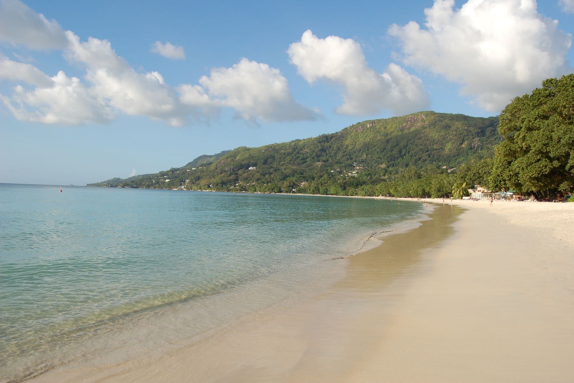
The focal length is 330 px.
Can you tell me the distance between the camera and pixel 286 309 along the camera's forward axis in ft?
26.0

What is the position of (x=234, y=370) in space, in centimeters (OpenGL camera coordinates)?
(-79, -269, -497)

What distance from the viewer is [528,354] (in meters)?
4.89

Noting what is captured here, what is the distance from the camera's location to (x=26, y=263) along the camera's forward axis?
13.4m

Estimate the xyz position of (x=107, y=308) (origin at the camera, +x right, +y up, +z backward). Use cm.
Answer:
(-450, -293, -833)

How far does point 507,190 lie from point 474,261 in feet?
225

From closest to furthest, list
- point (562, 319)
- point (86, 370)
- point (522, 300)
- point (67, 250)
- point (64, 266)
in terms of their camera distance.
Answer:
point (86, 370) → point (562, 319) → point (522, 300) → point (64, 266) → point (67, 250)

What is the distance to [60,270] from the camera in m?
12.3

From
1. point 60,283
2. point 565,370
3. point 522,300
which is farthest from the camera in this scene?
point 60,283

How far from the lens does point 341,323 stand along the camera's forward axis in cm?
669

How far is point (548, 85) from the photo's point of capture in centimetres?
4159

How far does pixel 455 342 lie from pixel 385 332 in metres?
1.15

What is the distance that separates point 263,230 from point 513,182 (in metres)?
39.0

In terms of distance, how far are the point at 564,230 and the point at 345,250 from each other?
13.0 m

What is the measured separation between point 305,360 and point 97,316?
17.6 feet

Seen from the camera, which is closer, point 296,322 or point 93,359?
point 93,359

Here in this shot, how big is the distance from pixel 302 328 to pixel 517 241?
15.2 meters

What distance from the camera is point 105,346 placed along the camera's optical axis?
6.16 metres

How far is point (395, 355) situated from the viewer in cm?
510

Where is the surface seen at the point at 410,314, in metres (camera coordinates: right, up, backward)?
(2.61, -2.60, -7.01)

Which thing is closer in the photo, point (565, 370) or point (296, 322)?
point (565, 370)

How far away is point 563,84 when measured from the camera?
3909cm
